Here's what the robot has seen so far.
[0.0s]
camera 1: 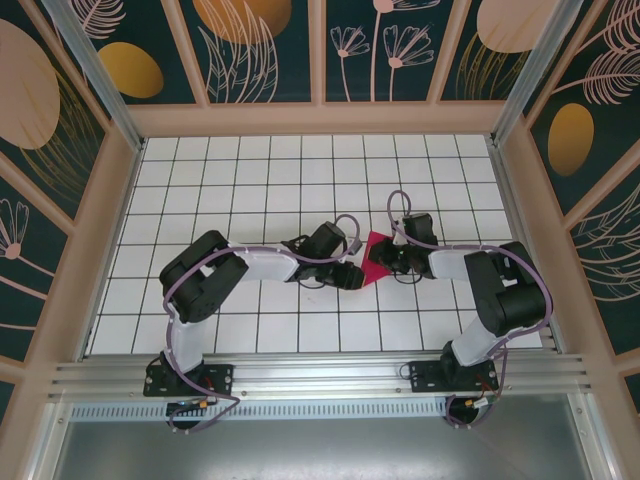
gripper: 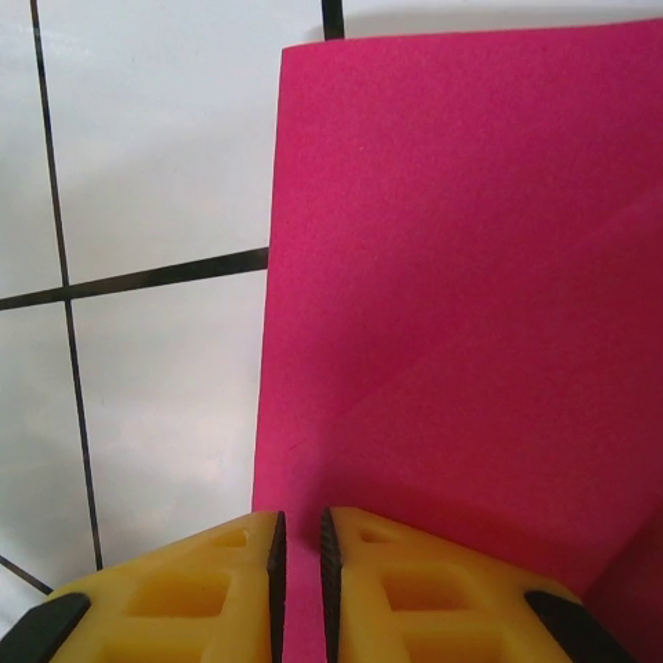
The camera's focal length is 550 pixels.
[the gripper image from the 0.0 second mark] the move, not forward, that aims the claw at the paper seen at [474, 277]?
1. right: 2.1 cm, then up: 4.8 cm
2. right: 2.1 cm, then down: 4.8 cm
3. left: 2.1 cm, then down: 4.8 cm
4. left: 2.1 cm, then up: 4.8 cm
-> 1
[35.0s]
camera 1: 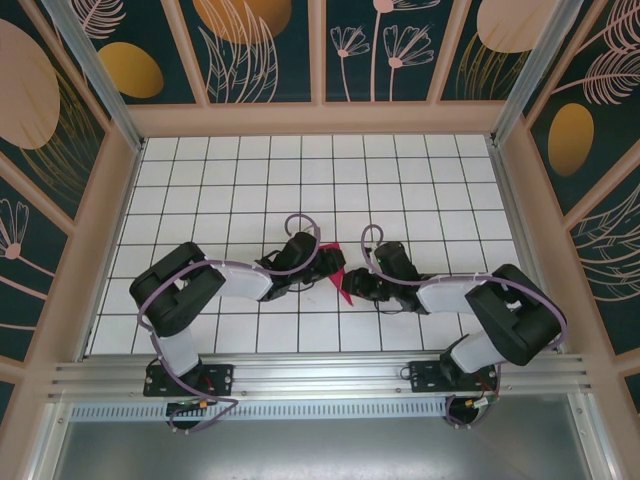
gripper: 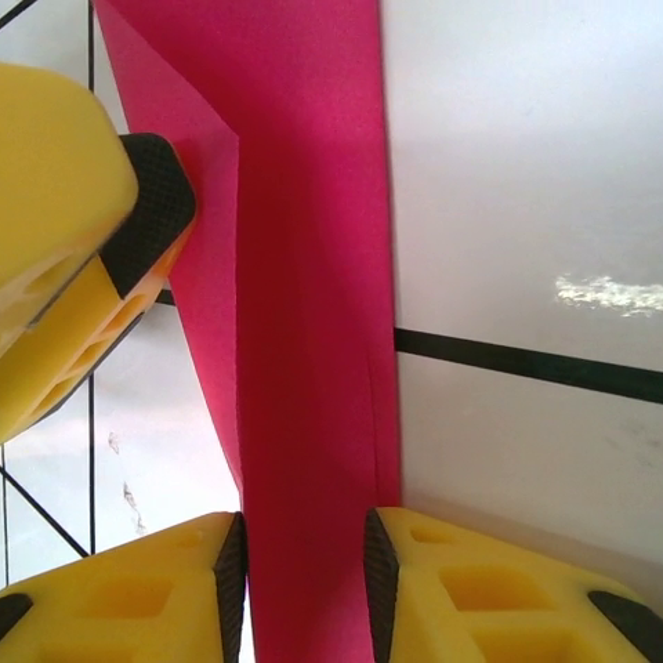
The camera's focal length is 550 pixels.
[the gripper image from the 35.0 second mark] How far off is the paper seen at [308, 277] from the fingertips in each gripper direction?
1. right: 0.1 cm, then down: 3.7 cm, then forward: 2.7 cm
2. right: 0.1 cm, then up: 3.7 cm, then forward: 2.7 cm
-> 2
